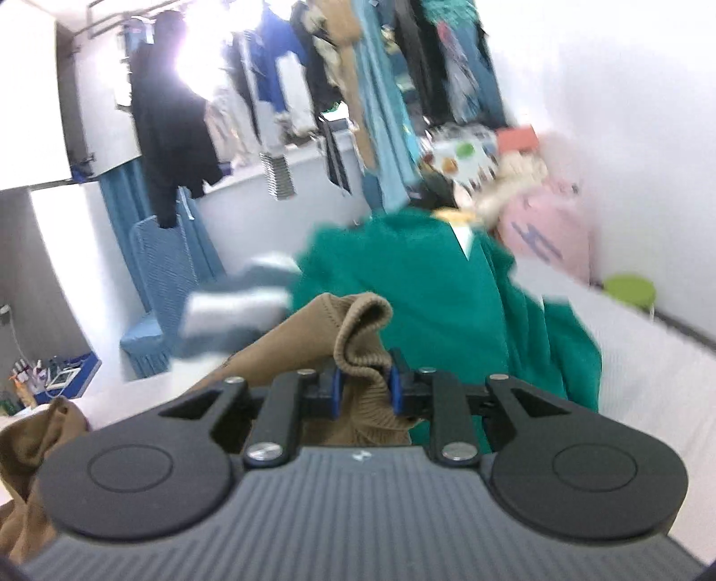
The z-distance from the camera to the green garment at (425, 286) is 319 mm.
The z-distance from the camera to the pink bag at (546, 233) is 1193 mm.
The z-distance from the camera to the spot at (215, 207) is 2123 mm.
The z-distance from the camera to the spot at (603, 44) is 881 mm.
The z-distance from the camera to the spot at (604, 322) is 431 mm.
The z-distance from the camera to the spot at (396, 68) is 1459 mm.
